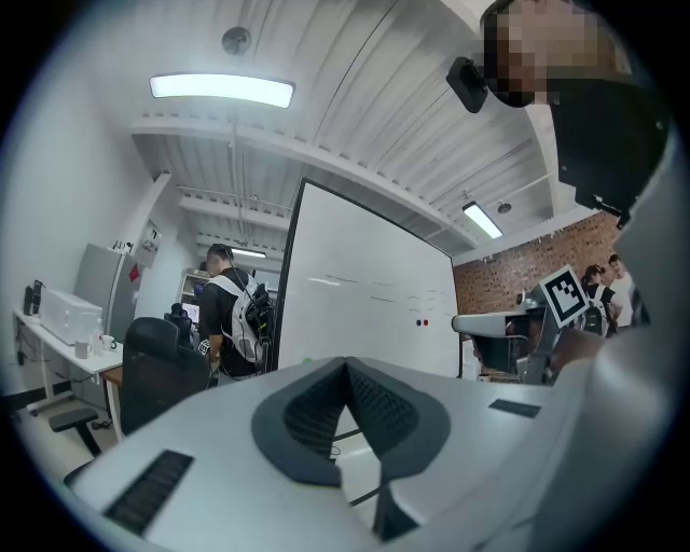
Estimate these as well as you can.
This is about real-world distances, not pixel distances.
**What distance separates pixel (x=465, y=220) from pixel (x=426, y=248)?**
259 cm

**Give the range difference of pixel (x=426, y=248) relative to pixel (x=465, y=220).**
-166 cm

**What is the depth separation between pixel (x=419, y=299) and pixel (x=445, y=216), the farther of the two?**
176 cm

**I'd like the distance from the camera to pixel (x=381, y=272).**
69 cm

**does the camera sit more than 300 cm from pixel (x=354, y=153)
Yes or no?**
No

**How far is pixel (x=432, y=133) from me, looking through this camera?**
128 cm

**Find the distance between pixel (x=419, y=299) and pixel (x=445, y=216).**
254 cm

